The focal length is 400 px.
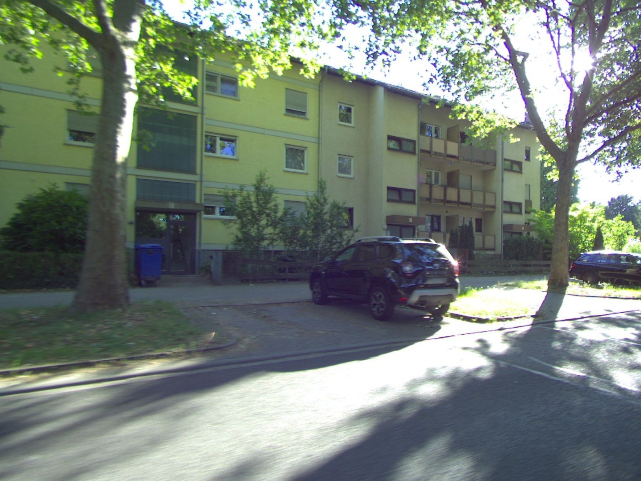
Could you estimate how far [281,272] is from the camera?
15.0m

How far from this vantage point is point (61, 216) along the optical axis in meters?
11.8

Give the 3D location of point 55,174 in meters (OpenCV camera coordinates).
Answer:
(-10.19, -2.44, 15.77)

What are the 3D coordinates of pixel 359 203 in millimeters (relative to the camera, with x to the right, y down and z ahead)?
(2209, -2029, 22562)

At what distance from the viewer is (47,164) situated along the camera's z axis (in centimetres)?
1565

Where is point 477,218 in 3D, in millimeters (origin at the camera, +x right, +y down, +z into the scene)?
(11011, -1474, 27590)

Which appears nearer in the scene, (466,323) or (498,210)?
(466,323)

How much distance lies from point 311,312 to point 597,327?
220 inches

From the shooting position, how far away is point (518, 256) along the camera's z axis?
909 inches

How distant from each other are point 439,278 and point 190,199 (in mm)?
10906

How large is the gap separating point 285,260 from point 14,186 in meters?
10.3

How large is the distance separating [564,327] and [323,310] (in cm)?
476

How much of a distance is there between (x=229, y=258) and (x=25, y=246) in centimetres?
631

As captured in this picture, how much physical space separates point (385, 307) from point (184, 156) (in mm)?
12273

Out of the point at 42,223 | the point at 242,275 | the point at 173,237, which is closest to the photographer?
the point at 42,223

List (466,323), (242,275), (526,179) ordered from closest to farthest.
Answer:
(466,323), (242,275), (526,179)

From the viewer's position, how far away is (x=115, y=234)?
7645 millimetres

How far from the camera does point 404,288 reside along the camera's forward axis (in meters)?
7.58

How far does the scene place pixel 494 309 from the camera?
873cm

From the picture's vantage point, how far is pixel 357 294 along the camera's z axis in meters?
8.86

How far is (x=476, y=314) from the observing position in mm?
8300

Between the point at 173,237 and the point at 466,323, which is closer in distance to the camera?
the point at 466,323
